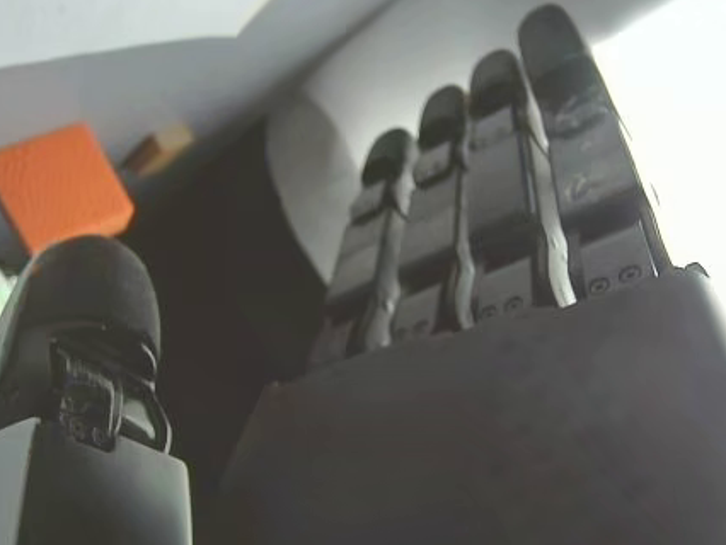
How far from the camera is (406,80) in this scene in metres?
0.41

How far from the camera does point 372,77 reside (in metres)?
0.42

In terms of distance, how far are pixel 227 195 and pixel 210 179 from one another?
0.092 feet

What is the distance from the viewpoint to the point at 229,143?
0.57 meters

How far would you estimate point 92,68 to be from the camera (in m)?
0.25

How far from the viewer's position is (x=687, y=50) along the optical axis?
313 mm

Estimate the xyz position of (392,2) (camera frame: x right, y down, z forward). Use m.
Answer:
(0.021, -0.193, 0.392)

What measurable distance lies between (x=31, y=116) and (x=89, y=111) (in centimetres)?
3.6

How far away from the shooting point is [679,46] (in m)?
0.32

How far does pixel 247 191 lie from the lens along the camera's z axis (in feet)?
2.00

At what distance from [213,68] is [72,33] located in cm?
12.6

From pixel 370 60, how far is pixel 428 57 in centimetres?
4.8

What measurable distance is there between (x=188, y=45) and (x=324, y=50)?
15.8cm

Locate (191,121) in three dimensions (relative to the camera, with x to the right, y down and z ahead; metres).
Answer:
(-0.128, -0.113, 0.421)

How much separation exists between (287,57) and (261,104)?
99mm

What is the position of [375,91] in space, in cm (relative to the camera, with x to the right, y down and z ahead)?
(1.0, -13.9, 42.4)

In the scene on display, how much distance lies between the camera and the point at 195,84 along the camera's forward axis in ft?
1.12

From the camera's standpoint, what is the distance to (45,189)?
0.30 m
